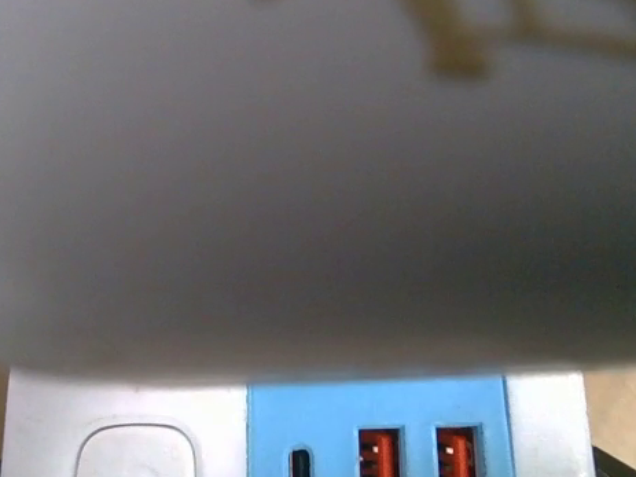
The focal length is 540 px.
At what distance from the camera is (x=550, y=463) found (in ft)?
0.225

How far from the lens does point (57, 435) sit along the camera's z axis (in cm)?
6.6

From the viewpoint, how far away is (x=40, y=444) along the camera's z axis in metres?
0.065

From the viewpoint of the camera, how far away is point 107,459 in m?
0.065

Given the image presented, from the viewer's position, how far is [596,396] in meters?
0.103
